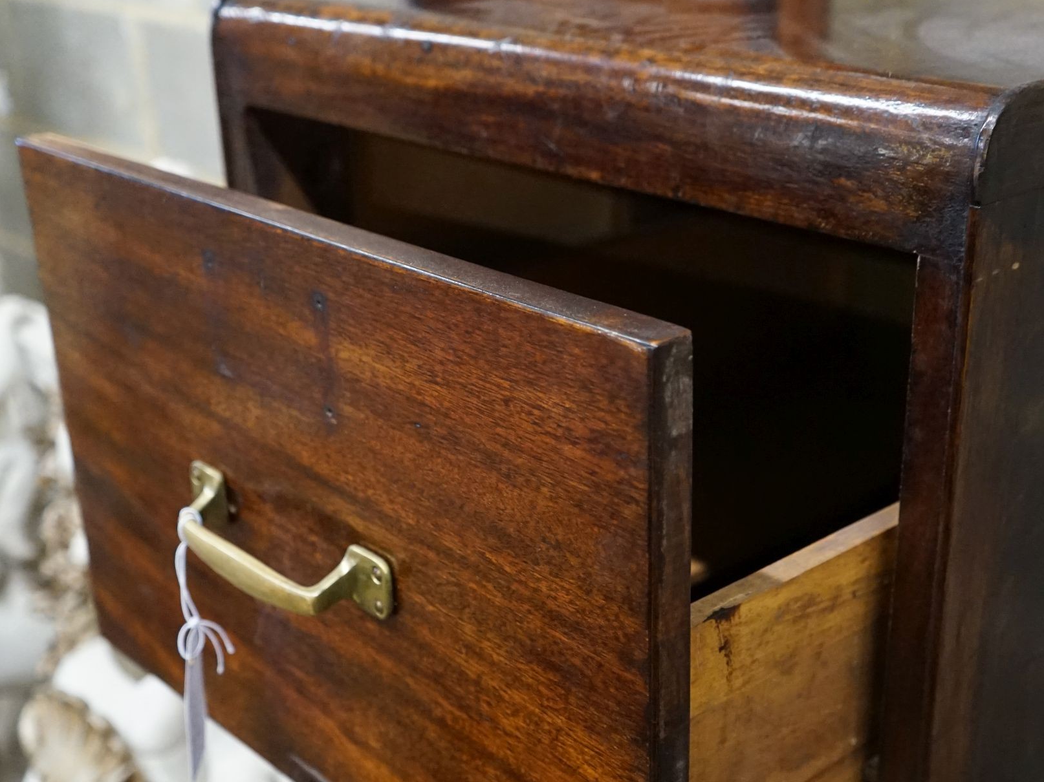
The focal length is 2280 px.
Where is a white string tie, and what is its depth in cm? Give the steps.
Pixel: (196, 650)
Edge pixels: (188, 507), (198, 776)
Span in pixels = √((198 - 188)² + (776 - 507)²) = 269 px
Actual span ≈ 13.2 cm
Distance = focal length × actual span / span in pixels = 2280 × 13.2 / 269 = 111.9 cm
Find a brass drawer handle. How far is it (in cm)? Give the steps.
Pixel: (271, 582)
Edge pixels: (186, 521), (394, 611)
Span in pixels = √((394 - 186)² + (611 - 521)²) = 227 px
Actual span ≈ 9.9 cm
Distance = focal length × actual span / span in pixels = 2280 × 9.9 / 227 = 99.4 cm
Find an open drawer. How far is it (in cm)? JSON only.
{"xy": [489, 565], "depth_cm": 92.9}
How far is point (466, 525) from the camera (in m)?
0.93
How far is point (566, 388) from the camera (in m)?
0.86
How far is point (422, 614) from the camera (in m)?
0.97
